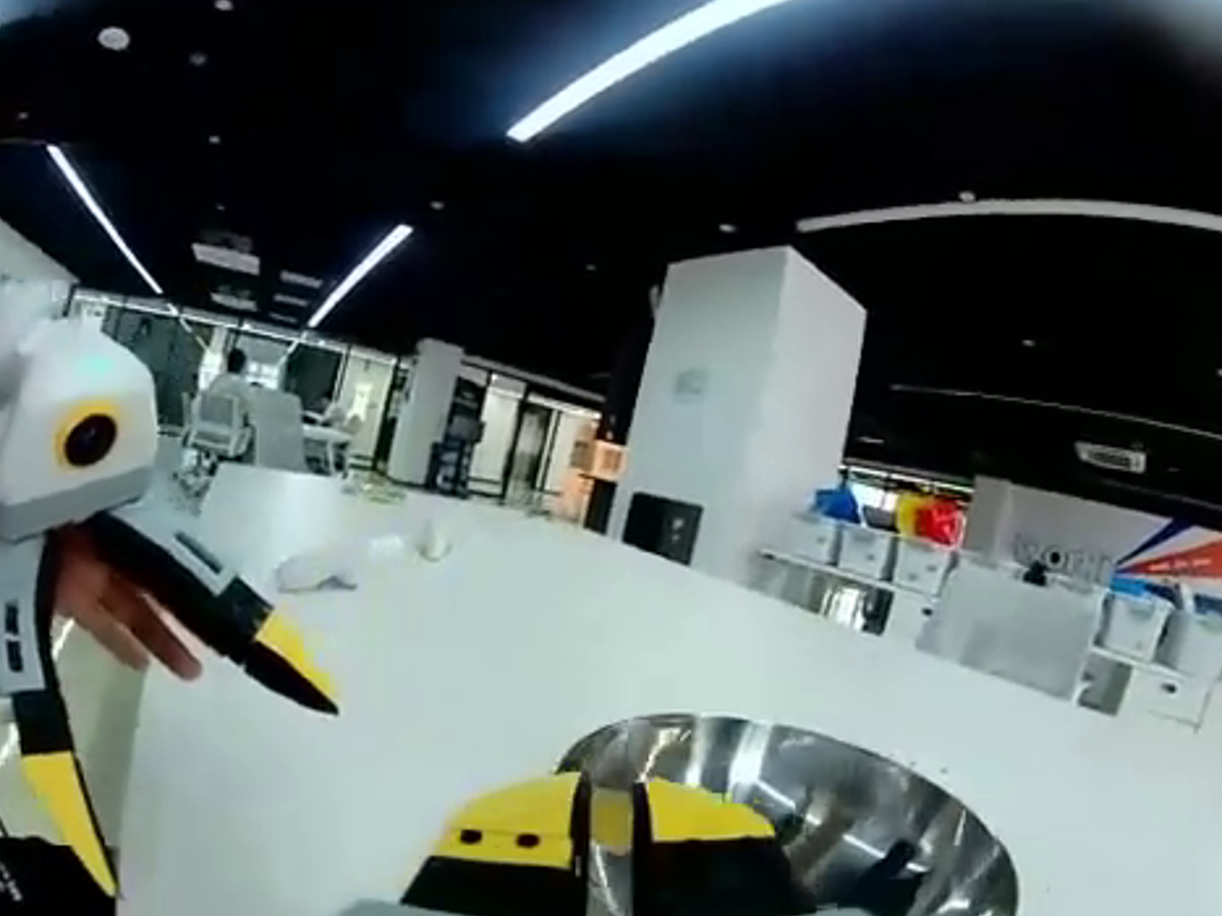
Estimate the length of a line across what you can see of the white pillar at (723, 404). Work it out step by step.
Physical span: about 137.1 cm
Endpoints: (642, 385), (843, 433)
Span in the image = sqrt((843 - 642)^2 + (433 - 385)^2) = 207 px
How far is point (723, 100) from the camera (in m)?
2.015
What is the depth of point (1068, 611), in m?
1.004
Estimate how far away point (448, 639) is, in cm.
55.4
